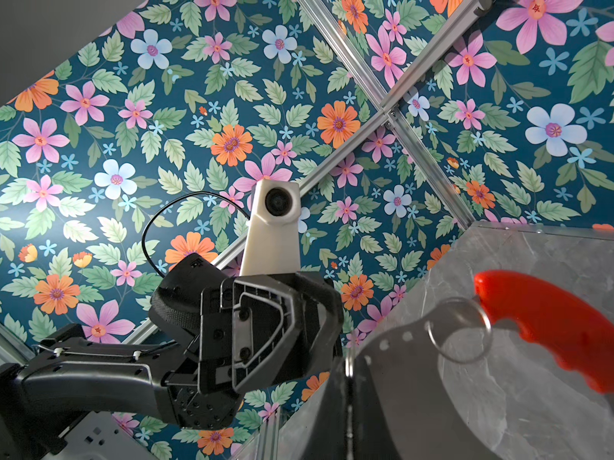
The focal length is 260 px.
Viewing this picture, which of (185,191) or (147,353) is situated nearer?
(147,353)

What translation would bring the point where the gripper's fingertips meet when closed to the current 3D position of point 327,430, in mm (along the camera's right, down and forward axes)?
(-10, -3, -32)

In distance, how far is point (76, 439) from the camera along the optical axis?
0.349 meters

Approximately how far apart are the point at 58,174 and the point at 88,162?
0.067 meters

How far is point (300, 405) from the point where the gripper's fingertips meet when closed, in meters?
0.777

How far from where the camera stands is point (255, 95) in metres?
0.697

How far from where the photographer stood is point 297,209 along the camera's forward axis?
22.0 cm

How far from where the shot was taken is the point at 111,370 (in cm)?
28.6

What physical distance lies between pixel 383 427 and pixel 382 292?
724mm

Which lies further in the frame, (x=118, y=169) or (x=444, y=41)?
(x=118, y=169)

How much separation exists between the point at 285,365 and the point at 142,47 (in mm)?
812

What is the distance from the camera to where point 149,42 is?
688 mm

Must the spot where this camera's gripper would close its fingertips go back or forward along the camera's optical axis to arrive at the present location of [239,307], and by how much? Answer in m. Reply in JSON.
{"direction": "forward", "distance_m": 0.078}

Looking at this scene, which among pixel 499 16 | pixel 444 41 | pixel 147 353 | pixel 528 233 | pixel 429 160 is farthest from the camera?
pixel 429 160

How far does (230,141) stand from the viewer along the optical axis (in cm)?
70.5

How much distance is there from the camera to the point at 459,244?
2.096 ft

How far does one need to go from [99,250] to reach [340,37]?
2.553ft

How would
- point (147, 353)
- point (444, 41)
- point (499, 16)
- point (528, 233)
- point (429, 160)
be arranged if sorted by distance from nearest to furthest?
point (147, 353) → point (499, 16) → point (444, 41) → point (528, 233) → point (429, 160)

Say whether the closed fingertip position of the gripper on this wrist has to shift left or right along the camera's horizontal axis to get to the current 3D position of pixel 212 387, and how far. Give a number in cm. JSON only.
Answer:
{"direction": "left", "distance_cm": 7.5}

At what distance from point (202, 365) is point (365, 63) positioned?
0.713 metres

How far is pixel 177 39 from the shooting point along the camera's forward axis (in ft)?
2.258

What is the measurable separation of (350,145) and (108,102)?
0.593 m

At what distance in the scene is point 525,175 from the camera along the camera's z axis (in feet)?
1.451

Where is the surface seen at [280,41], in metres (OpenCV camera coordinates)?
(-0.064, -0.467, 0.688)

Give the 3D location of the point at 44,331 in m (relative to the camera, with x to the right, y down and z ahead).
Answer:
(-0.603, 0.221, 0.726)

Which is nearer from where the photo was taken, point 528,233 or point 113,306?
point 528,233

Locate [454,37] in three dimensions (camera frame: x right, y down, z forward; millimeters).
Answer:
(225, -277, 356)
